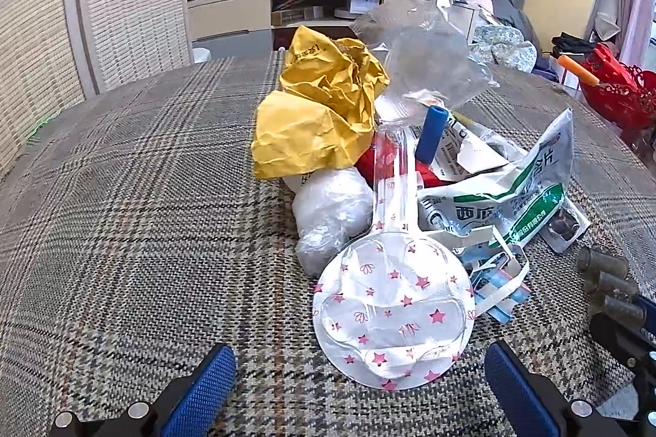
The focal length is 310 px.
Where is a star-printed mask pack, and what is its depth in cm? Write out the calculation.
Position in the image: (393, 309)
Edge pixels: (314, 297), (436, 242)
Apparent size = sqrt((436 - 314)^2 + (297 - 242)^2) = 134 px
True size: about 5.7 cm
Depth = focal length * true size / apparent size = 310 * 5.7 / 134 = 13.2 cm
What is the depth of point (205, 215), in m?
0.172
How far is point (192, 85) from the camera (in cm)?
31.0
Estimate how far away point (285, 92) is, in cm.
12.9
